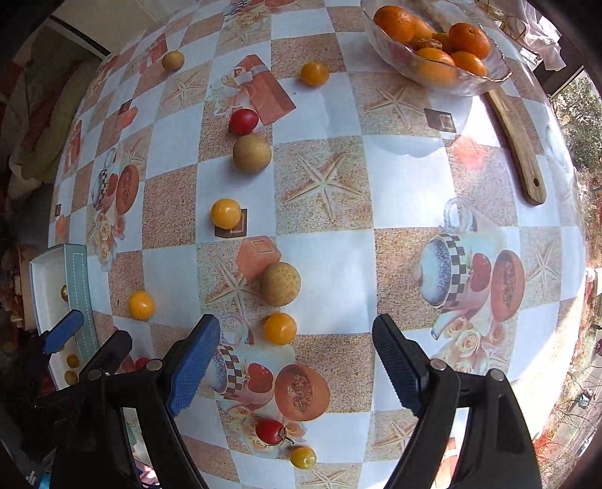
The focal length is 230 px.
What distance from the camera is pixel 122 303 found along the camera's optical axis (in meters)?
0.18

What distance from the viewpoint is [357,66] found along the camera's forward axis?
0.456 ft

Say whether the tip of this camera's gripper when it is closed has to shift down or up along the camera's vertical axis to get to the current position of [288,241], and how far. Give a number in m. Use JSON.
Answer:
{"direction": "up", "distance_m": 0.047}

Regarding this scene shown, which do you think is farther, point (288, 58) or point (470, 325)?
point (288, 58)

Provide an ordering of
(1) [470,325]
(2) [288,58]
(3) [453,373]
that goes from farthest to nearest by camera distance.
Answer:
(2) [288,58], (1) [470,325], (3) [453,373]

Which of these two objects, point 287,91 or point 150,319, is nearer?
point 287,91

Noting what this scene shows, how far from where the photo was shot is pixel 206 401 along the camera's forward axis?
166mm

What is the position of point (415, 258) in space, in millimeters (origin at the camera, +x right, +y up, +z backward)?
(77, -1, -134)

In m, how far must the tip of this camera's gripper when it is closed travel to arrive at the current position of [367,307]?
0.05

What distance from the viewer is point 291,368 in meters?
0.15

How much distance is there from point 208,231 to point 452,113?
215 mm

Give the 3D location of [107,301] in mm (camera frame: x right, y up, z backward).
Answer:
(-206, -49, -189)

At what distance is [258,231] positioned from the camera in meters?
0.15

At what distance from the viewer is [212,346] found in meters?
0.10

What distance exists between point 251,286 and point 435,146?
16.6 centimetres

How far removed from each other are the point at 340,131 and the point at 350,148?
0.050 feet

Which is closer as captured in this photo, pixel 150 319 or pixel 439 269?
pixel 439 269

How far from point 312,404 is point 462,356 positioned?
0.387 ft

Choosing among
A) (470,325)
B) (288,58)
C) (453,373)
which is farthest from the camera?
(288,58)

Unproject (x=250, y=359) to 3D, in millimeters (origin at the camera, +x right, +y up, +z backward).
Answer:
(-33, -75, -157)

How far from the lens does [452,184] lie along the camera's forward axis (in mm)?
128

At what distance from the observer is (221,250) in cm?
16.0

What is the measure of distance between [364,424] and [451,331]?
0.313ft

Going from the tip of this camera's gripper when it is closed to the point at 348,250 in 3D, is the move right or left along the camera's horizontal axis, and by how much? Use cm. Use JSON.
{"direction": "right", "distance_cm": 3.2}

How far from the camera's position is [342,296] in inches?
5.67

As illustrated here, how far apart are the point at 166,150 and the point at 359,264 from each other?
19.2cm

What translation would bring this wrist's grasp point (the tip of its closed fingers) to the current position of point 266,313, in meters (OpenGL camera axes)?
(-0.021, -0.002, -0.025)
